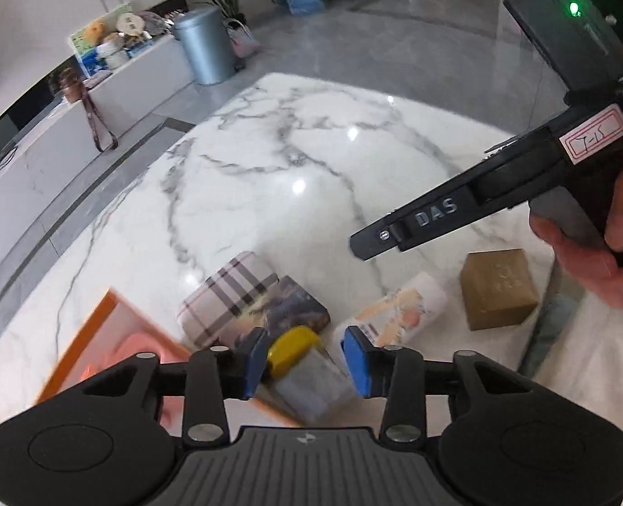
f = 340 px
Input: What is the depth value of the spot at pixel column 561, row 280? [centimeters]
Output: 27.8 cm
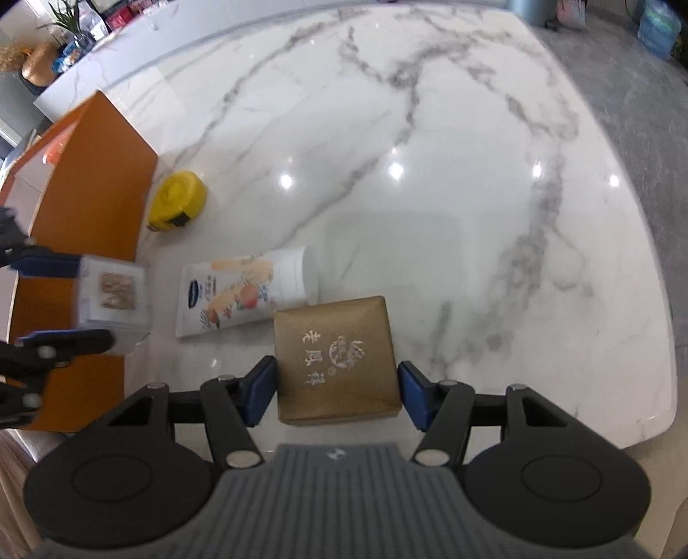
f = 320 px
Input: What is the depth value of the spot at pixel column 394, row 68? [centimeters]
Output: 27.6 cm
